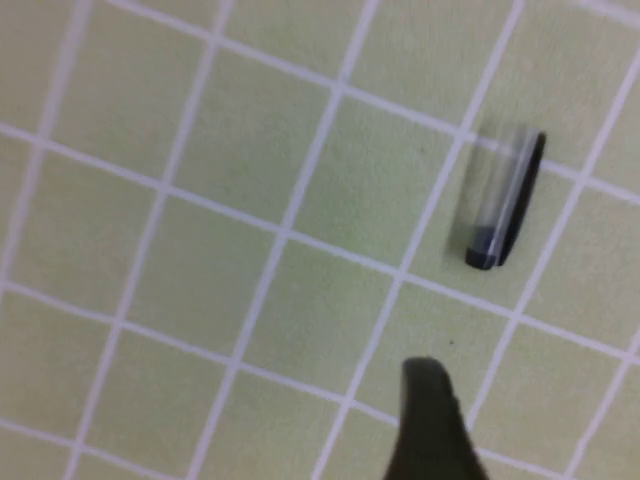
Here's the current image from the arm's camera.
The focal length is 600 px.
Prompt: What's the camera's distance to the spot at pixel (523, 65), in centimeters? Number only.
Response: 19.4

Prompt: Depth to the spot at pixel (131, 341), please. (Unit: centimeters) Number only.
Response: 22.2

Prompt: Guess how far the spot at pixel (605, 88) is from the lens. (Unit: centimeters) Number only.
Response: 19.4

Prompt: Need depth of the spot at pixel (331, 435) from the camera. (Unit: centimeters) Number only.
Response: 22.7

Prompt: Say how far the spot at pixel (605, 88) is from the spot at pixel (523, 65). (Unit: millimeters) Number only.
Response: 27

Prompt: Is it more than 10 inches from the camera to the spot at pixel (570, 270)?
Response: no

